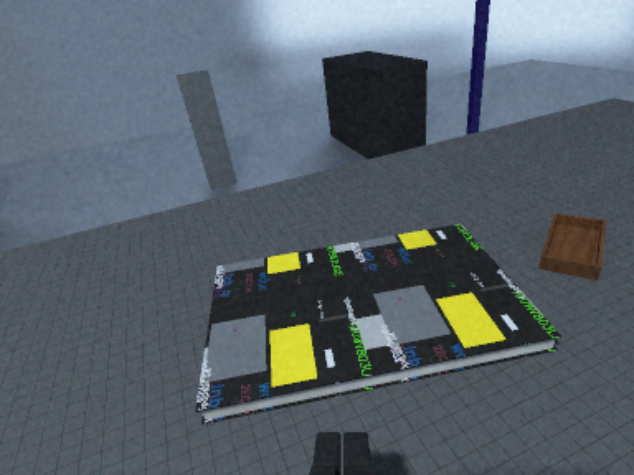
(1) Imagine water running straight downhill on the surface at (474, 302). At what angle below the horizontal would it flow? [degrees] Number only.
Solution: 0
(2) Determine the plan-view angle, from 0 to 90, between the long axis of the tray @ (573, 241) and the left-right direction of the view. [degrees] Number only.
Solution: 57
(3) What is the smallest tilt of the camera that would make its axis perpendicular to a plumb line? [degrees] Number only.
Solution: 30
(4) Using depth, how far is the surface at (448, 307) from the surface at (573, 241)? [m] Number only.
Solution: 0.130
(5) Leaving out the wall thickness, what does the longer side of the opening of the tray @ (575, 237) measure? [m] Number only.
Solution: 0.061
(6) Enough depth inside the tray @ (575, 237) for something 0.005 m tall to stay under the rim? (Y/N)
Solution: Y.
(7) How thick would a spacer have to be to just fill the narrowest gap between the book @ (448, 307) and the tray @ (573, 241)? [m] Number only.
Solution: 0.032
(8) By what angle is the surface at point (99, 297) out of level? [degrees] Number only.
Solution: 0
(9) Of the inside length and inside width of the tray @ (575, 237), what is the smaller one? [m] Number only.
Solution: 0.031
